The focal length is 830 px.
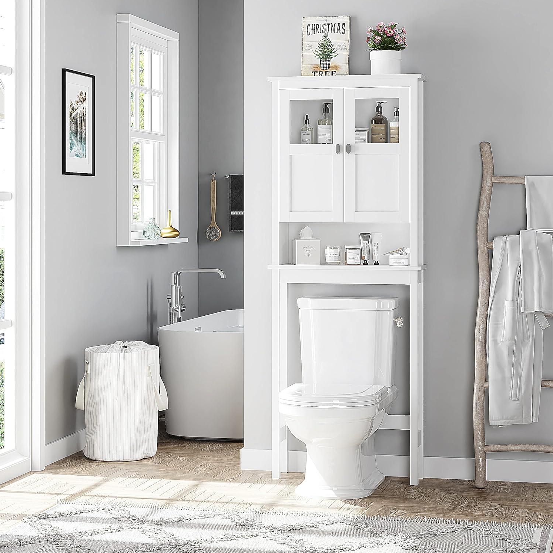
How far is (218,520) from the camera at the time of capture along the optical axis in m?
3.22

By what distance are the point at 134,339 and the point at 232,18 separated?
2.35 meters

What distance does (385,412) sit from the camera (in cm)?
375

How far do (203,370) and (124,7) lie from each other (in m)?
2.16

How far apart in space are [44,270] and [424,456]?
203 cm

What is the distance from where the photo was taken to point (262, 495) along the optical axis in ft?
11.7

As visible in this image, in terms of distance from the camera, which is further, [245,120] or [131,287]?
[131,287]

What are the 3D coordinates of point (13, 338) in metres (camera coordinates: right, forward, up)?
(-1.25, 3.97, -0.29)

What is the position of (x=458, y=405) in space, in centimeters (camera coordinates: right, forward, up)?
(85, 388, -60)

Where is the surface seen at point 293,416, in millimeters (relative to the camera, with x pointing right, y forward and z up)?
(70, 3447, -578)

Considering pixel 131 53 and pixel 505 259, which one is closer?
pixel 505 259

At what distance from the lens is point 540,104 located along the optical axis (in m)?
3.74

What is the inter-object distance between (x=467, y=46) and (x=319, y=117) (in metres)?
0.74

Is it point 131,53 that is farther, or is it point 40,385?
point 131,53

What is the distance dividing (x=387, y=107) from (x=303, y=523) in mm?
1845

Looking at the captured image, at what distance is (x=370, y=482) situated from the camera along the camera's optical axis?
3.67 meters

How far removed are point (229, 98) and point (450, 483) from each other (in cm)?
315

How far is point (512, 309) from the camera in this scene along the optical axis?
3.62m

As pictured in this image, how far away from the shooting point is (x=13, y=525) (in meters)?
3.17

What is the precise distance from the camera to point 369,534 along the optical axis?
3.06m

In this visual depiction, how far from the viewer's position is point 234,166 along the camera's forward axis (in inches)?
228
